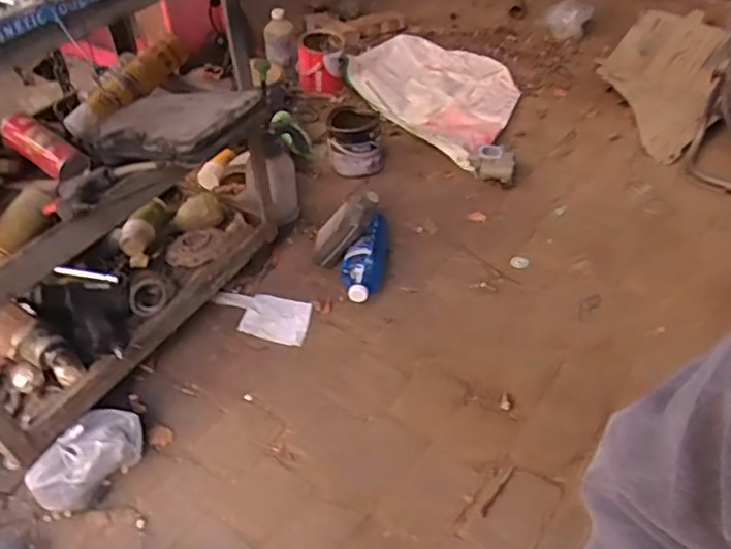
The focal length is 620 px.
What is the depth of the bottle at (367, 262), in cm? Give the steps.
Edges: (378, 210), (359, 303)
True size ≈ 21.9 cm
Size in pixels = √((378 - 359)² + (303 - 210)²) = 95 px
Distance from the camera = focal length · true size / size in pixels = 620 · 21.9 / 95 = 142.9 cm
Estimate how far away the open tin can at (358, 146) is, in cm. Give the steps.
Edges: (354, 107), (354, 177)
True size ≈ 19.4 cm
Size in pixels = 177 - 107 = 70 px
Distance from the camera = focal length · true size / size in pixels = 620 · 19.4 / 70 = 171.8 cm
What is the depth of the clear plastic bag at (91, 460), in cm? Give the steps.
Edges: (37, 503), (138, 415)
True size ≈ 23.3 cm
Size in pixels = √((138 - 37)² + (503 - 415)²) = 134 px
Distance from the camera = focal length · true size / size in pixels = 620 · 23.3 / 134 = 107.8 cm
